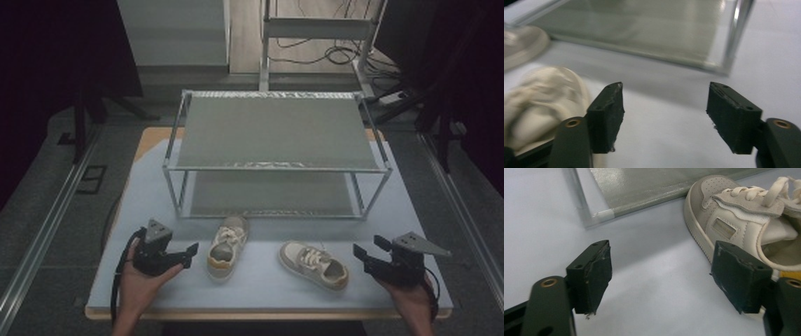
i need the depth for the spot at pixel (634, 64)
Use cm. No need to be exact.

~23 centimetres

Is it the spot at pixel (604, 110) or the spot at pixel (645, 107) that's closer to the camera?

the spot at pixel (604, 110)

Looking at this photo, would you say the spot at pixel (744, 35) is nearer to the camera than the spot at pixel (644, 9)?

yes

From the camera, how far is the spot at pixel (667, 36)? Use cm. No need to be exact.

~26 centimetres

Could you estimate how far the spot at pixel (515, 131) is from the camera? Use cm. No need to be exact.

~13 centimetres

